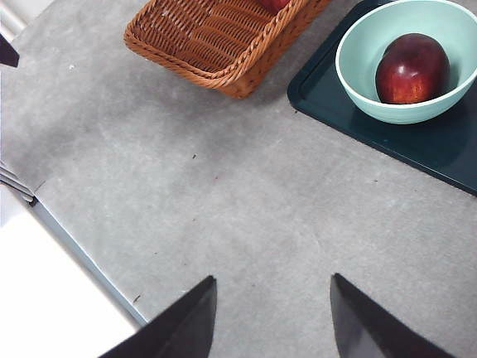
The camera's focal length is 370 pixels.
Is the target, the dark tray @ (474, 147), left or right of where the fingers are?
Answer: right
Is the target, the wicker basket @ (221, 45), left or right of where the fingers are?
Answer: left
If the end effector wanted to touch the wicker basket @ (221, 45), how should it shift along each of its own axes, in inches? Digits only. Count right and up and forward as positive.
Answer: (-2.4, 3.2, 15.6)
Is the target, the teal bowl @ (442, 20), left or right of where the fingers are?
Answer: right
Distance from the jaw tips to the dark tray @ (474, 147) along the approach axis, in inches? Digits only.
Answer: 8.2
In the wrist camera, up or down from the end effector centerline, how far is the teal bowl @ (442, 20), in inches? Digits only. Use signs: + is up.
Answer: 3.9
